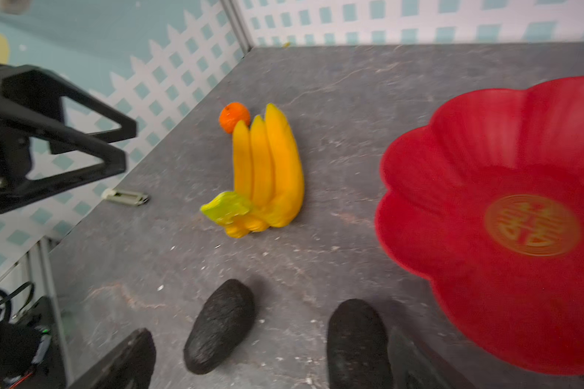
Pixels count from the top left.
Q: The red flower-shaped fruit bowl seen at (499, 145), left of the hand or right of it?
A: right
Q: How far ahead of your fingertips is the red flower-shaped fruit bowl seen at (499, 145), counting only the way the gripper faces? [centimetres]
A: 19.9
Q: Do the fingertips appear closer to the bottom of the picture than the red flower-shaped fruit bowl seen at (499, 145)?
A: yes
